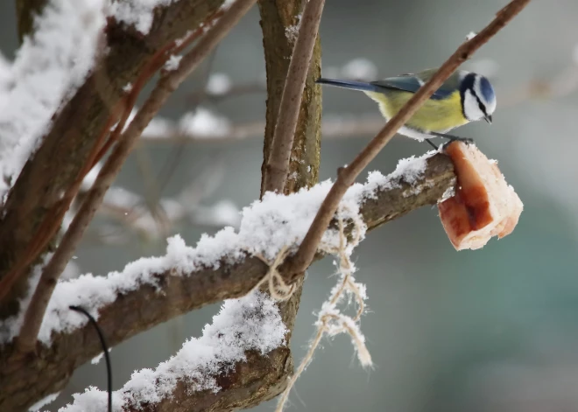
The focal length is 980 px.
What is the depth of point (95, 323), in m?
0.364
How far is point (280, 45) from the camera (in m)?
0.455
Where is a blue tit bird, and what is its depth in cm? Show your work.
Position in the image: (437, 108)
Endpoints: (316, 81), (495, 108)
Apparent size = √((495 − 316)² + (108 − 81)²) = 181 px
Physical size ≈ 11.0 cm
Distance from the camera = focal length × physical size ÷ apparent size = 980 × 11.0 ÷ 181 = 59.6 cm
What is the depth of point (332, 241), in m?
0.399
